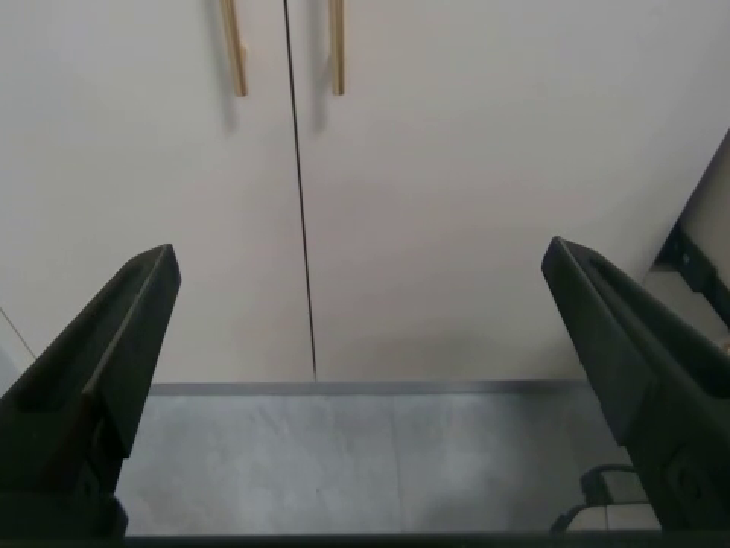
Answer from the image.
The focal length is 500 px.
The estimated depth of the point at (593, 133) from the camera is 18 inches.
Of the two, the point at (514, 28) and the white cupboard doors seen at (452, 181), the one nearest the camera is the point at (514, 28).
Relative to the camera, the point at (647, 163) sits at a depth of 19 inches.
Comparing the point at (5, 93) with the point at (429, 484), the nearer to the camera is the point at (5, 93).
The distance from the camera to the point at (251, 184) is 19 inches.
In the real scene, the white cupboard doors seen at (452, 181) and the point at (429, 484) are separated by 17 inches, point to point.
